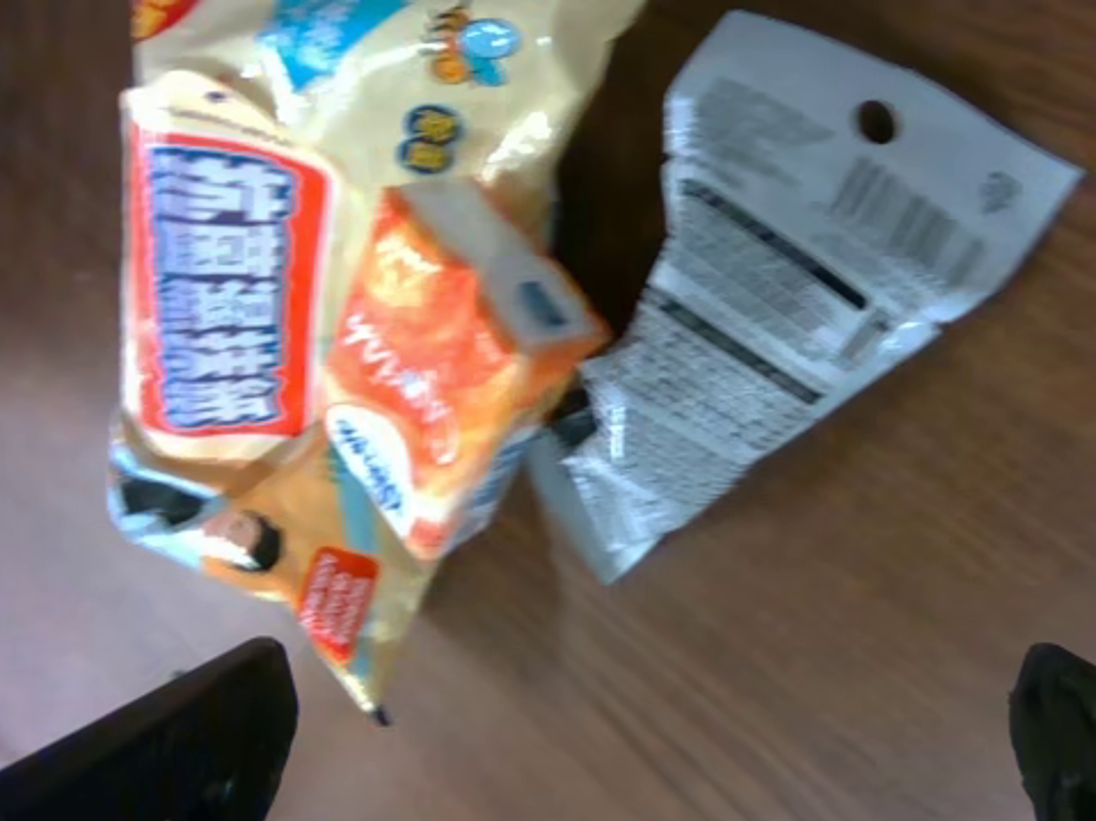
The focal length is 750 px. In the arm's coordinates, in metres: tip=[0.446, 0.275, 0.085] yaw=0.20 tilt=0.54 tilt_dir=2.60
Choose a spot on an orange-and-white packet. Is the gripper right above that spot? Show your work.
Orange-and-white packet: pixel (470, 330)
Going straight down, the gripper lands at: (806, 531)
Error right in the image ≈ -0.053 m
Error up in the image ≈ 0.046 m
Image right, in the arm's axes = (cos(yaw), sin(yaw)) = (cos(0.20), sin(0.20)) = (0.980, 0.199)
Image up, in the arm's axes = (-sin(yaw), cos(yaw)) = (-0.199, 0.980)
Move = error right × image right + error up × image up = -0.053 × (0.980, 0.199) + 0.046 × (-0.199, 0.980) = (-0.061, 0.035) m
New position = tip + move = (0.446, 0.275) + (-0.061, 0.035) = (0.385, 0.310) m
Distance to move = √((-0.061)² + 0.035²) = 0.070 m
Lined up (within 0.02 m)? 0.070 ≥ 0.02, so no
